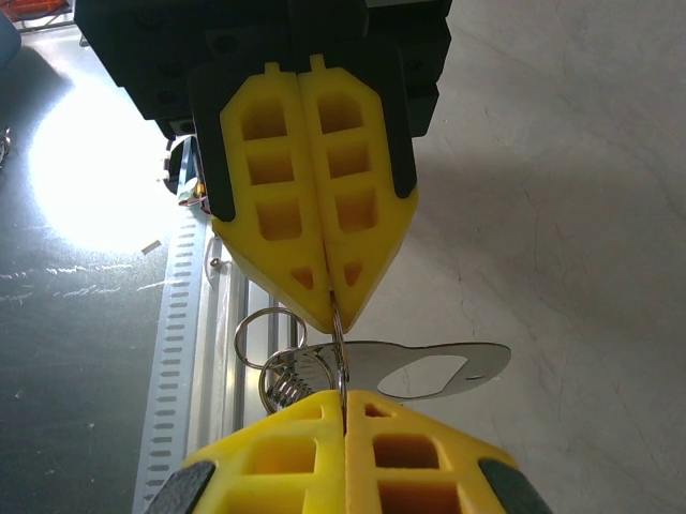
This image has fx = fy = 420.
less depth (the surface at (407,115) vs the surface at (91,414)): surface at (407,115)
camera-to-surface at (447,406) distance (metres): 0.34
distance from camera to the surface at (279,164) (metres): 0.10
the surface at (657,334) vs the surface at (391,256) nearer: surface at (391,256)
depth reading for the surface at (468,250) (metres): 0.39
